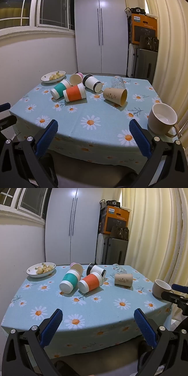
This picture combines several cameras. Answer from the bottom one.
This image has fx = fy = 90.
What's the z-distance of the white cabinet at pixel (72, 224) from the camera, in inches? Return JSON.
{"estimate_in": 51.0}
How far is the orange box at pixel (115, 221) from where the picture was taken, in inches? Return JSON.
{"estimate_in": 47.8}
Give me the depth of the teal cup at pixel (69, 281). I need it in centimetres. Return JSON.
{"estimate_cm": 33.2}
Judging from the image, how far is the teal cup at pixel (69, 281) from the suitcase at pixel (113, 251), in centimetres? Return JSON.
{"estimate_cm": 113.2}
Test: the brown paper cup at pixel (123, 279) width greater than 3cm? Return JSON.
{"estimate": true}
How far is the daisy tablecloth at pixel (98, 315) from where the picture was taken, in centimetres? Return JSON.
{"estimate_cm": 27.5}
